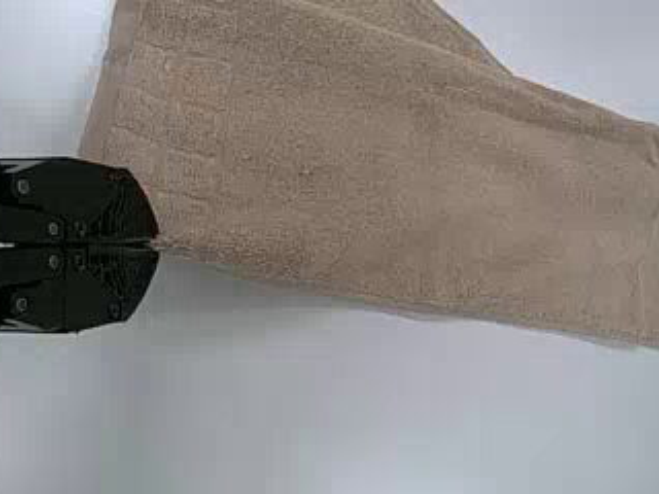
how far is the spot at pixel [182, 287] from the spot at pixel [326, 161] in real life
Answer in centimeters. About 11.0 centimeters, straight-line.
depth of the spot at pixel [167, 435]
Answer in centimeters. Its depth is about 21.5 centimeters.
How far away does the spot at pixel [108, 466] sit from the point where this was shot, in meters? Close to 0.203 meters.
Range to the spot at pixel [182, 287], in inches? The spot at pixel [182, 287] sits about 9.1 inches away.
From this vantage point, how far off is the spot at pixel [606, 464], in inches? It's about 12.6 inches away.
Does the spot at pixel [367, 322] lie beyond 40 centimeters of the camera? No
